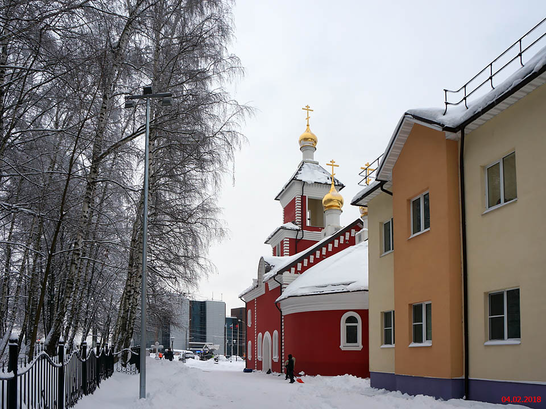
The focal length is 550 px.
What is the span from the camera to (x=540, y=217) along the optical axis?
10344 millimetres

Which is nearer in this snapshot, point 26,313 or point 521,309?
point 521,309

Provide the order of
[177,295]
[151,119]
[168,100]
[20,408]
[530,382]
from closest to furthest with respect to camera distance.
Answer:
[20,408] → [530,382] → [168,100] → [151,119] → [177,295]

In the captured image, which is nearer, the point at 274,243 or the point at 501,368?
the point at 501,368

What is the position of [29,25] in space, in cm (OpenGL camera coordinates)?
(-329, 242, -746)

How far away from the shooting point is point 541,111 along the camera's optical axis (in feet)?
34.9

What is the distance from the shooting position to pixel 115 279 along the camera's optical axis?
23.8 m

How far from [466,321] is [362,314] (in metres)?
12.6

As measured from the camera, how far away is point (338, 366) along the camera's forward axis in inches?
976

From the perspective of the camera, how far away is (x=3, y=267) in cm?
1456

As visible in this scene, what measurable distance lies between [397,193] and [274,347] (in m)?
18.0

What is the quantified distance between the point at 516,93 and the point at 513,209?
233cm

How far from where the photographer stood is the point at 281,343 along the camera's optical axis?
2983 cm

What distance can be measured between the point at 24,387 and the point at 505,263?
908 centimetres

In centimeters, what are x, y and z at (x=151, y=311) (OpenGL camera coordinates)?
(-638, -560, -2891)

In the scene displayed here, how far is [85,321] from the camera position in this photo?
76.6 feet

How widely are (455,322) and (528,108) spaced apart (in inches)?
196

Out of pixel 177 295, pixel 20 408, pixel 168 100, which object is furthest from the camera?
pixel 177 295

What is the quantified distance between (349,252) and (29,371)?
2318 centimetres

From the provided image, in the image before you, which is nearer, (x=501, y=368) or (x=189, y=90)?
(x=501, y=368)

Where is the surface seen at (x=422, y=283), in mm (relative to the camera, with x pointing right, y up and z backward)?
(3817, -2006, -14016)

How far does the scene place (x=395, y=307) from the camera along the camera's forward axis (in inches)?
619

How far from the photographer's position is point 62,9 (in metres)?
7.77
